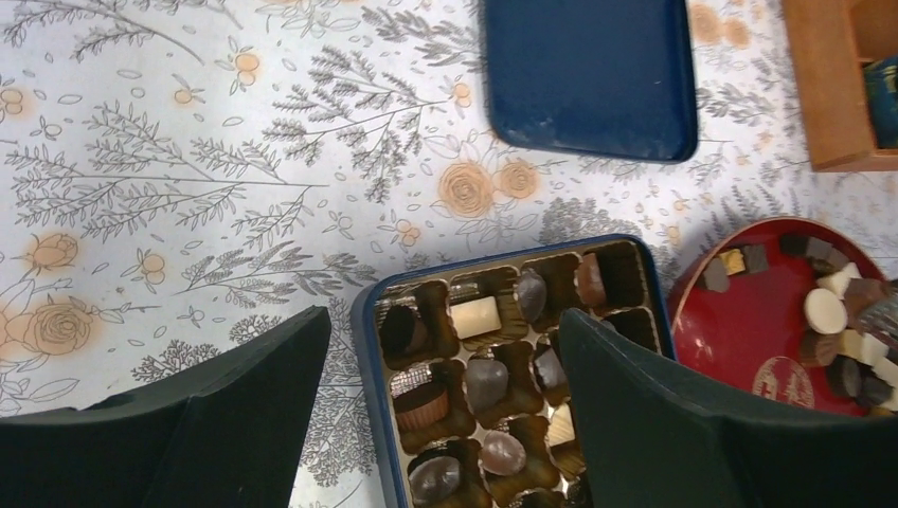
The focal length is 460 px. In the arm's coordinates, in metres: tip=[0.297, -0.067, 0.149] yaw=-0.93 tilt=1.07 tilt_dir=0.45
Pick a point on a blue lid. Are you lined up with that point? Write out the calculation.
Blue lid: pixel (590, 79)
Where the gripper would land, going straight down: (379, 324)
Offset right in the picture ≈ 0.161 m
Offset up in the picture ≈ 0.191 m
Picture right, in the arm's axes = (cos(yaw), sin(yaw)) = (cos(-0.93), sin(-0.93)) = (0.598, -0.802)
Picture up, in the arm's axes = (-sin(yaw), cos(yaw)) = (0.802, 0.598)
Move = offset right * picture right + offset up * picture up = 0.161 * (0.598, -0.802) + 0.191 * (0.802, 0.598) = (0.249, -0.015) m
New position = tip + move = (0.297, -0.067) + (0.249, -0.015) = (0.546, -0.082) m
Distance to move = sqrt(0.249^2 + (-0.015)^2) = 0.249 m
Lined up (within 0.02 m)? 0.249 >= 0.02, so no
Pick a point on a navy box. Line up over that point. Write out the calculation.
Navy box: pixel (428, 290)
Where the gripper would land, going straight down: (379, 324)
Offset right in the picture ≈ 0.025 m
Offset up in the picture ≈ 0.019 m
Picture right, in the arm's axes = (cos(yaw), sin(yaw)) = (cos(-0.93), sin(-0.93)) = (0.598, -0.802)
Picture up, in the arm's axes = (-sin(yaw), cos(yaw)) = (0.802, 0.598)
Move = offset right * picture right + offset up * picture up = 0.025 * (0.598, -0.802) + 0.019 * (0.802, 0.598) = (0.030, -0.009) m
New position = tip + move = (0.297, -0.067) + (0.030, -0.009) = (0.327, -0.076) m
Distance to move = sqrt(0.030^2 + (-0.009)^2) = 0.031 m
Lined up already (within 0.02 m)? 0.031 >= 0.02, so no
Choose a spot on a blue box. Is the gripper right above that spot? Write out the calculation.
Blue box: pixel (634, 311)
Where the gripper would land, going straight down: (379, 324)
Offset right in the picture ≈ 0.157 m
Offset up in the picture ≈ 0.009 m
Picture right, in the arm's axes = (cos(yaw), sin(yaw)) = (cos(-0.93), sin(-0.93)) = (0.598, -0.802)
Picture up, in the arm's axes = (-sin(yaw), cos(yaw)) = (0.802, 0.598)
Move = offset right * picture right + offset up * picture up = 0.157 * (0.598, -0.802) + 0.009 * (0.802, 0.598) = (0.101, -0.121) m
New position = tip + move = (0.297, -0.067) + (0.101, -0.121) = (0.398, -0.188) m
Distance to move = sqrt(0.101^2 + (-0.121)^2) = 0.158 m
Lined up (within 0.02 m)? 0.158 >= 0.02, so no
